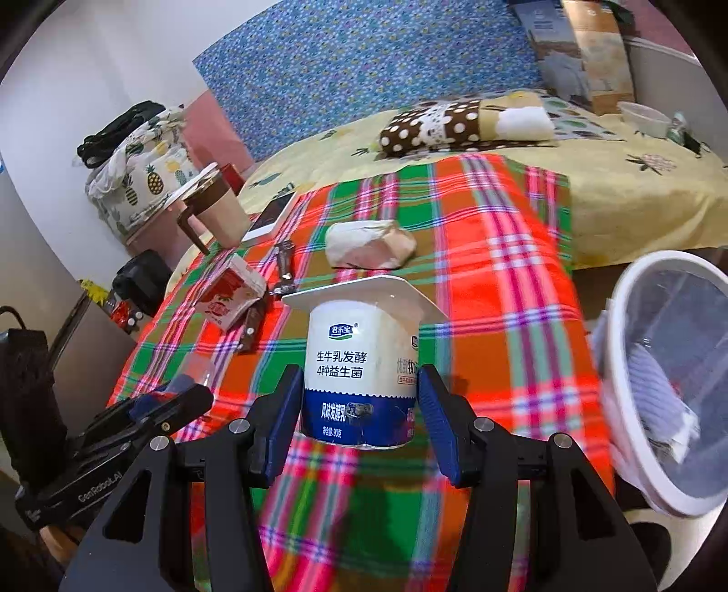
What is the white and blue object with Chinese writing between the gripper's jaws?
It is a cup of yogurt.
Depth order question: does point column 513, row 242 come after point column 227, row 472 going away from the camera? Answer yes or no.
yes
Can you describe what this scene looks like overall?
This is a bedroom with a table or similar surface covered by a bright plaid cloth, in front of a bed with a pale yellow cover. A black gripper is in the foreground around a yogurt cup, and various small items lie on the cloth. A white-rimmed basket stands to the right.
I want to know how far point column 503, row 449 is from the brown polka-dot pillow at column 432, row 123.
The Euclidean distance from point column 503, row 449 to the brown polka-dot pillow at column 432, row 123 measures 0.736 m.
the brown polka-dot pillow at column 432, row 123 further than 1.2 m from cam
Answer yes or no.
no
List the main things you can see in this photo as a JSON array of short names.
["yogurt cup", "black gripper", "plaid cloth", "pitcher with brown handle", "phone", "red and white box", "crumpled white package", "bed", "polka-dot pillow", "white bowl", "white-rimmed basket"]
